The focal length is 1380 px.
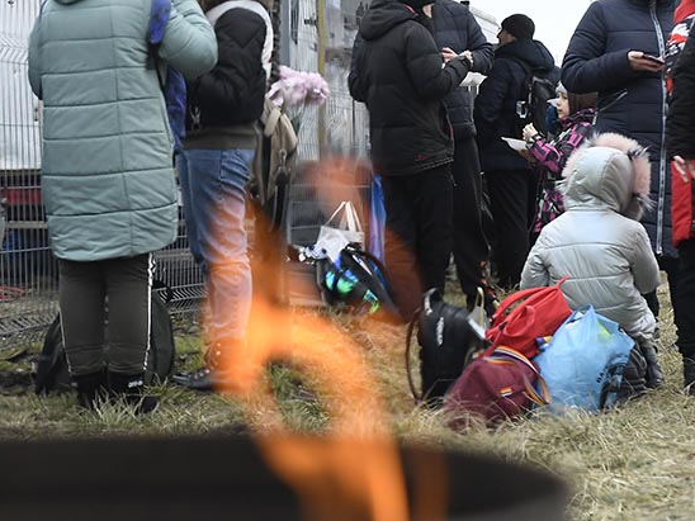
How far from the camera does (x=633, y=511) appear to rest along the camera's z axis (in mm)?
3846

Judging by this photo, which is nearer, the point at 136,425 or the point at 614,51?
the point at 136,425

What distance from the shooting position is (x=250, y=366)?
19.2ft

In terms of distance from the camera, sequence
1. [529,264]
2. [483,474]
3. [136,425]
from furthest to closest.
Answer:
1. [529,264]
2. [136,425]
3. [483,474]

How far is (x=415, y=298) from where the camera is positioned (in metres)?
7.28

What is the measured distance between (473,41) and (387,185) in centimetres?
145

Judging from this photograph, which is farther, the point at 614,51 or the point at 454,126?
the point at 454,126

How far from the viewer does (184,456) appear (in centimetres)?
184

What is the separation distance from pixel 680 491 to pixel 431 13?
4220 millimetres

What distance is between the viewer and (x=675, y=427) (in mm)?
4918

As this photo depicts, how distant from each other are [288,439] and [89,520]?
28cm

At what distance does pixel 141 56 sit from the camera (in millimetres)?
4897

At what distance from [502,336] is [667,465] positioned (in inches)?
45.4

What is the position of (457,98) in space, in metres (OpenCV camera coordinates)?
(0.63, -0.93, 7.87)

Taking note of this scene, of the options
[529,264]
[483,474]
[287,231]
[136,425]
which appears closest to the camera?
[483,474]

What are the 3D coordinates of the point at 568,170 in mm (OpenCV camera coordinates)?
(972, -395, 6063)

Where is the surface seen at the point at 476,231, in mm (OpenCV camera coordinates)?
(734, -166, 7889)

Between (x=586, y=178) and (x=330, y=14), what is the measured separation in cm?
380

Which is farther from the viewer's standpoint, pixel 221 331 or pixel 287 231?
pixel 287 231

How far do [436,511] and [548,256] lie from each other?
422 cm

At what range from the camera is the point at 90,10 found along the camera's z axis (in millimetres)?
4893

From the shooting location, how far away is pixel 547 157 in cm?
845

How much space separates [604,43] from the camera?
642cm
